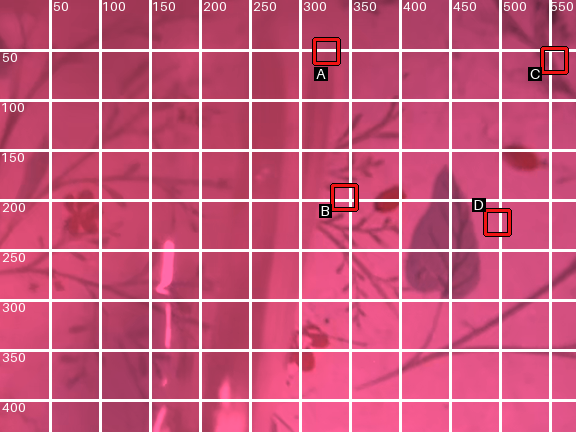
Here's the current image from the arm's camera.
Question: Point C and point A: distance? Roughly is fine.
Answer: My estimate is 5 cm.

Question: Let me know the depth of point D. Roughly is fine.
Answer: Roughly 18 cm.

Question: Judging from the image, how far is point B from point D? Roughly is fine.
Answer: approx 4 cm

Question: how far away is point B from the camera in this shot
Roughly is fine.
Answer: The depth is 18 cm.

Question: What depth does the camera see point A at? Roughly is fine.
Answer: About 17 cm.

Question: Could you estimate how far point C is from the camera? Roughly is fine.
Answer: Estimated at 17 cm.

